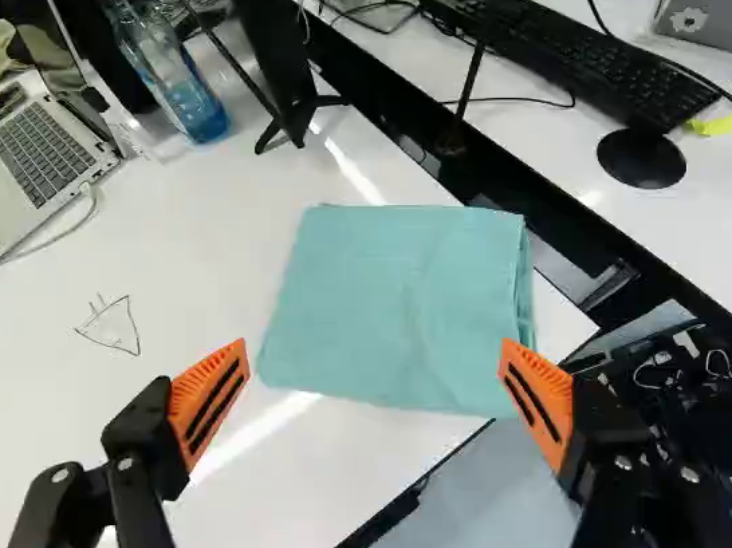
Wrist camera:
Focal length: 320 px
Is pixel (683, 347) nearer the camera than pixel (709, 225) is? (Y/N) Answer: N
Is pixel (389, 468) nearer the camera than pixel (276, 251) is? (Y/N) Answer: Y
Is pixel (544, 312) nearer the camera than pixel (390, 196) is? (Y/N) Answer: Y
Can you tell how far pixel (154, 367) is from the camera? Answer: Roughly 12.9 inches
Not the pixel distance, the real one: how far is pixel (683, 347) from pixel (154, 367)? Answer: Roughly 44.5 inches
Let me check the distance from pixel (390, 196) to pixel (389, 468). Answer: Roughly 11.2 inches
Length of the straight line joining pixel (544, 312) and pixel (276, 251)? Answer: Roughly 11.4 inches
